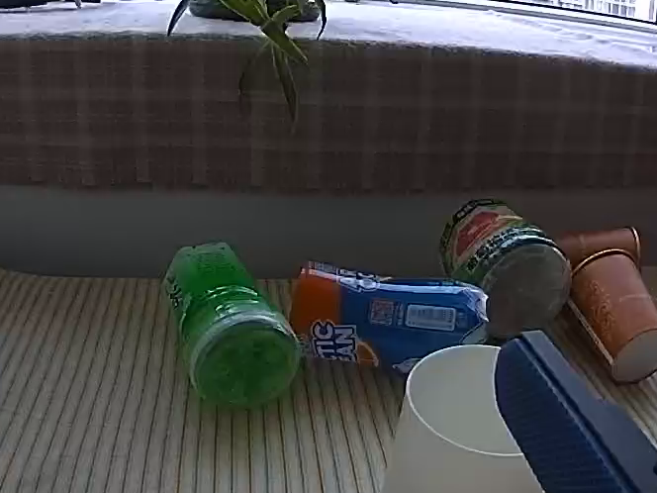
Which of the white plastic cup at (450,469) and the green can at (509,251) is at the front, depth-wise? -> The white plastic cup.
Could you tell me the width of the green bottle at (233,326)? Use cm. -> 6 cm.
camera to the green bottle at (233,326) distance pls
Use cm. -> 32 cm.
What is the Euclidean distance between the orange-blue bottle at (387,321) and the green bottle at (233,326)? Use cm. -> 10 cm.
